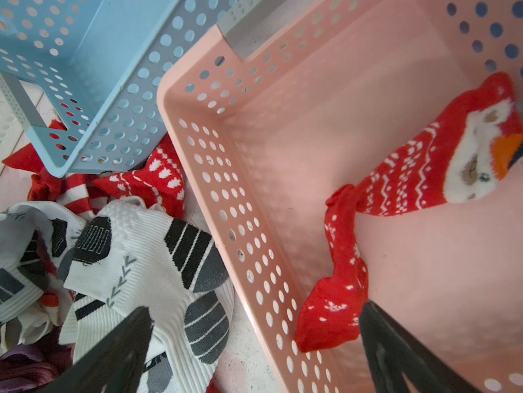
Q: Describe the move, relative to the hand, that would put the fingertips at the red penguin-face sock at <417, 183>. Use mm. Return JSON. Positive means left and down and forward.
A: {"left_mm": -114, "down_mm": -24, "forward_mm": 78}
